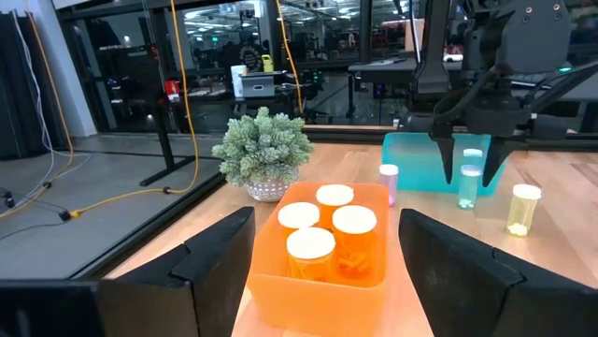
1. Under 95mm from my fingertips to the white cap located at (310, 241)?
no
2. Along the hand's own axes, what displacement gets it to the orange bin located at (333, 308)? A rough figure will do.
right by 15mm; down by 134mm; forward by 98mm
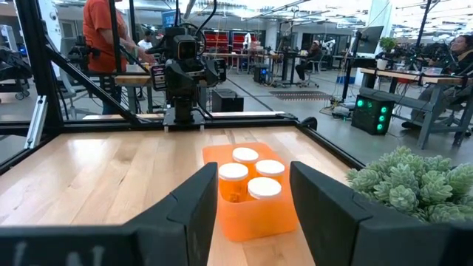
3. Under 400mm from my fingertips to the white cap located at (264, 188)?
yes
